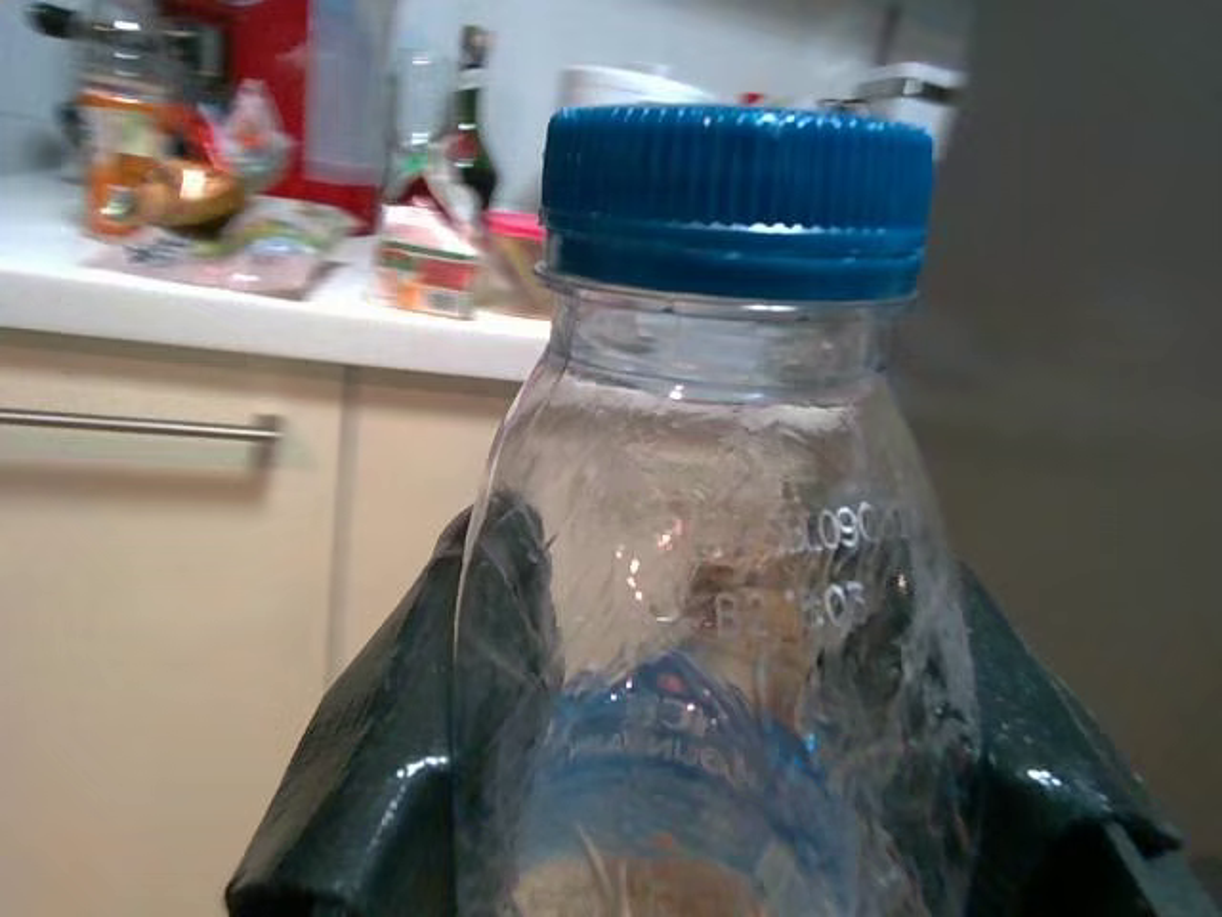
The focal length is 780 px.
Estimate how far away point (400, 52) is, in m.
0.805
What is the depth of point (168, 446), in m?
0.509
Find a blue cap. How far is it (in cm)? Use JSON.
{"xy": [736, 201], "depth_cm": 6.1}
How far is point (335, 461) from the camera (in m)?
0.545
